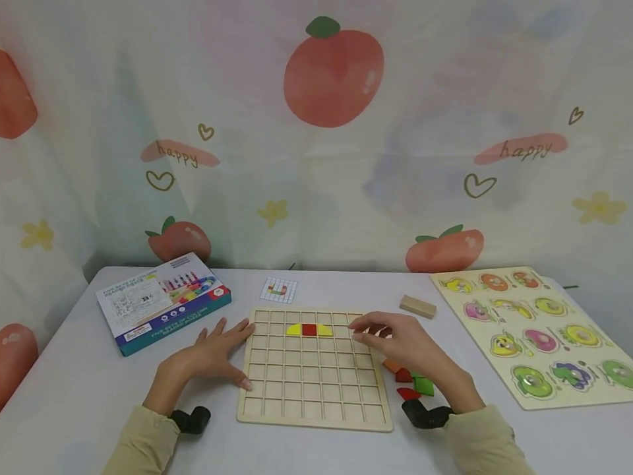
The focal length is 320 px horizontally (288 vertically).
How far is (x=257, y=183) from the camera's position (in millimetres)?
577

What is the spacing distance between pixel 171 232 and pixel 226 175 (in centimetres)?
22.2

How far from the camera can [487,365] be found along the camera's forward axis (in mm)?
571

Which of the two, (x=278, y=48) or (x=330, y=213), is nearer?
(x=278, y=48)

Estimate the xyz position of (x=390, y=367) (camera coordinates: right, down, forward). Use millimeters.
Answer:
(118, 236, 551)

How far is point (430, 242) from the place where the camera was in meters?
0.721

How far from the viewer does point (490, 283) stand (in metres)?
0.730

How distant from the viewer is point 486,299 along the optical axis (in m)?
0.692

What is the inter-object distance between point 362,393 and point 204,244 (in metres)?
0.455

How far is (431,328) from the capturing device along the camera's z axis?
2.053 feet

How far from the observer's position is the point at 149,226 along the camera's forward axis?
2.115ft

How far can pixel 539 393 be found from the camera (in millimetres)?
544

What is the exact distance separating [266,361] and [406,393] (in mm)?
222

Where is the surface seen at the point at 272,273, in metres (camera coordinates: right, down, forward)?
(-0.101, 0.091, 0.715)

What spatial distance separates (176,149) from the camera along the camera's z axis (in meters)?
0.532

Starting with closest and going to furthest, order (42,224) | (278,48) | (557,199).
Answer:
(278,48) → (42,224) → (557,199)

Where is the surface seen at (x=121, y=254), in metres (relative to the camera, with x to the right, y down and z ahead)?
(-0.458, 0.045, 0.684)

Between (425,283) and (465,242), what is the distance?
12.6 cm

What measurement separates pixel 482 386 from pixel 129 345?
58.0cm

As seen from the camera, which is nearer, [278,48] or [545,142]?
[278,48]

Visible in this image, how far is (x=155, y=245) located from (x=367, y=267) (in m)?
0.494

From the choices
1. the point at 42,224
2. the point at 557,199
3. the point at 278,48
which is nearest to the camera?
the point at 278,48

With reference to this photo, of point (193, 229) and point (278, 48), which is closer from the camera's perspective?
point (278, 48)
